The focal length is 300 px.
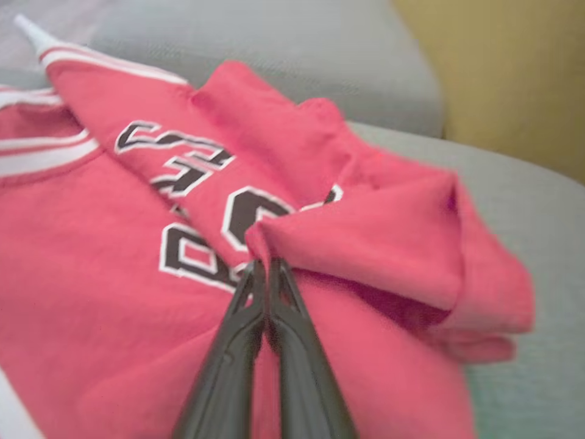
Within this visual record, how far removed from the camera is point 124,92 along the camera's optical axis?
0.19 meters

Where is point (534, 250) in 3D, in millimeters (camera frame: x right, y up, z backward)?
(162, -21, -212)

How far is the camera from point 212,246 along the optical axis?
0.14 m

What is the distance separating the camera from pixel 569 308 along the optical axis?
18.1 centimetres

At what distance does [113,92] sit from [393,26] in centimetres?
65.8

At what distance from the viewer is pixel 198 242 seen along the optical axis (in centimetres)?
13.9

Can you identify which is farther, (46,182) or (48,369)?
(46,182)

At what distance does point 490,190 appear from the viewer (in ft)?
0.85

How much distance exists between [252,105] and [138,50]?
0.32m

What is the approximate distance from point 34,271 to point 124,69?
16.5 centimetres

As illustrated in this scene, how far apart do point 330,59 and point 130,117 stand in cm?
35.4

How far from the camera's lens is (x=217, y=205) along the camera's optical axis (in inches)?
5.73

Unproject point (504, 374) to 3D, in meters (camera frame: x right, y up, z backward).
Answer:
(0.098, -0.071, -0.139)

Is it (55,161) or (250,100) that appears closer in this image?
(55,161)

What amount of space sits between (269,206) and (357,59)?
40.0 cm

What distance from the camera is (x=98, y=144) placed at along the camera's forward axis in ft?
0.56

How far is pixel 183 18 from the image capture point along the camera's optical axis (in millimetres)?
438

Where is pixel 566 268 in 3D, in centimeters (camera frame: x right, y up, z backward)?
(18.1, -3.3, -20.8)

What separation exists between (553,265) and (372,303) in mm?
160

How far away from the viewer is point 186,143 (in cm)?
17.2

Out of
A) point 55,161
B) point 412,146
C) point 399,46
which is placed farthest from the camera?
point 399,46

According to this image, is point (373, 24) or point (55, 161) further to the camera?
point (373, 24)

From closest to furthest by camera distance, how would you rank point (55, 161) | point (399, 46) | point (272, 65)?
point (55, 161) → point (272, 65) → point (399, 46)
